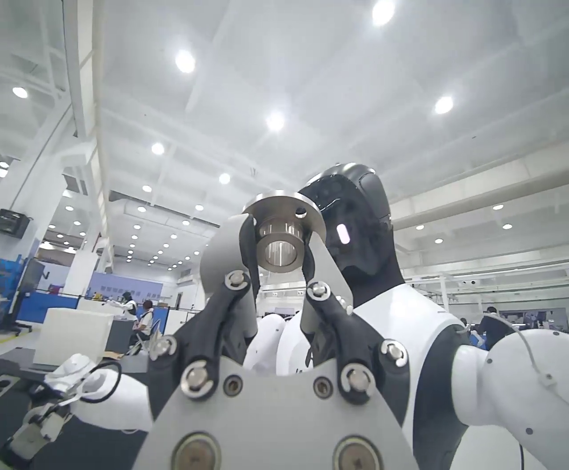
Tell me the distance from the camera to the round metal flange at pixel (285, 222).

approx. 0.4 ft

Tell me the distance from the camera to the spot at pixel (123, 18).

approx. 7.5 ft

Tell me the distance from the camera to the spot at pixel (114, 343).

approx. 9.3 ft

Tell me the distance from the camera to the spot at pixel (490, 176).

approx. 10.9 ft

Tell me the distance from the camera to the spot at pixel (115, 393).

approx. 1.4 ft

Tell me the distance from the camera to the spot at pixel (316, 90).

approx. 9.2 ft

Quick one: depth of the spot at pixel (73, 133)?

approx. 11.7 ft

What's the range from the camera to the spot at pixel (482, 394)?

approx. 0.7 ft

